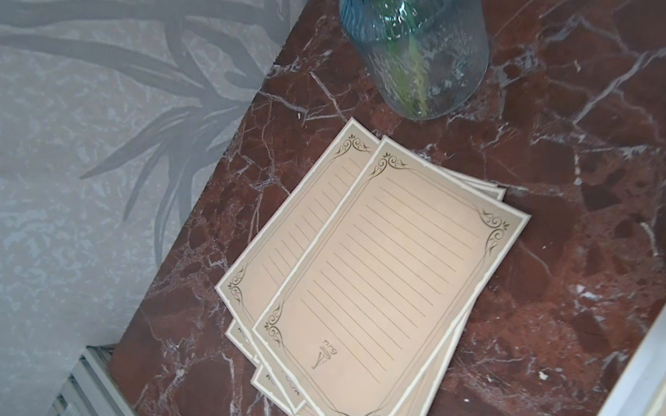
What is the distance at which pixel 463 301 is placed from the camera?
0.302 metres

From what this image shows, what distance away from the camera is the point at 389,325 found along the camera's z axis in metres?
0.337

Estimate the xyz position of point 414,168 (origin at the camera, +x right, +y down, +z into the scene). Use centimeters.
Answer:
(8.9, -3.7, 38.9)

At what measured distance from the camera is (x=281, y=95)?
21.29 inches

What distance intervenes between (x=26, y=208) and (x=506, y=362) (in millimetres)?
544

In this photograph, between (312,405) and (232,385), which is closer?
(312,405)

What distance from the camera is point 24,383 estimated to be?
0.528 metres

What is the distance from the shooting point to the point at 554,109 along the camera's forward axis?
13.14 inches

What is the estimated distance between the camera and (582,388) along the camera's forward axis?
0.794ft

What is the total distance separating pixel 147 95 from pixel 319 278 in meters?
0.326

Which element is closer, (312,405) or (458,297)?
(458,297)

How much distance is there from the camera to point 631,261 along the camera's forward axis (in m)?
0.256

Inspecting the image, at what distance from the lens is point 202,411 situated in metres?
0.419

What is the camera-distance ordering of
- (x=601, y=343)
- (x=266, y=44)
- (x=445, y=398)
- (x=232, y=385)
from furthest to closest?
(x=266, y=44) → (x=232, y=385) → (x=445, y=398) → (x=601, y=343)

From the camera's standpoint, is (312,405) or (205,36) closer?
(312,405)

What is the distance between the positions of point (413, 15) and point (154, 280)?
1.500ft

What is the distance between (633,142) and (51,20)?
57.8 centimetres

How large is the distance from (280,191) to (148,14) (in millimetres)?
249

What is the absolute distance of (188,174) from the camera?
0.595m

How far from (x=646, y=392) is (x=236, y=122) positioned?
598mm

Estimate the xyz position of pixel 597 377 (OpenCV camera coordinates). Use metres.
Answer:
(0.200, 0.118, 0.239)

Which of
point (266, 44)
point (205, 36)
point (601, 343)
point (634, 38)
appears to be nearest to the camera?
point (601, 343)

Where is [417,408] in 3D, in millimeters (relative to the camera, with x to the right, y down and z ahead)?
(73, 162, 291)
